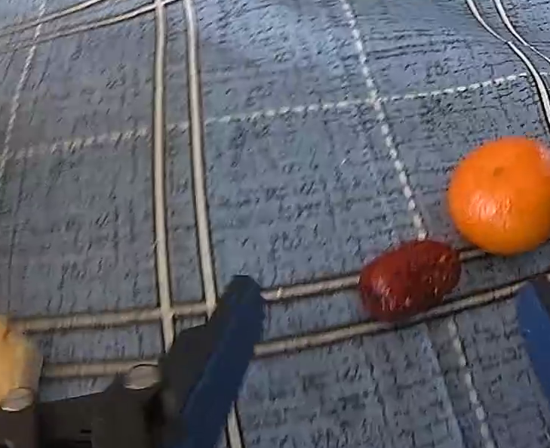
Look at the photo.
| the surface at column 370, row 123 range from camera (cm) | 16.9 |
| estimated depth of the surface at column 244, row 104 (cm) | 17.5 |
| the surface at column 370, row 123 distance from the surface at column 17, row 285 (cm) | 14.4 |
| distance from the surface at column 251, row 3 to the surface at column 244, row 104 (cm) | 5.0 |
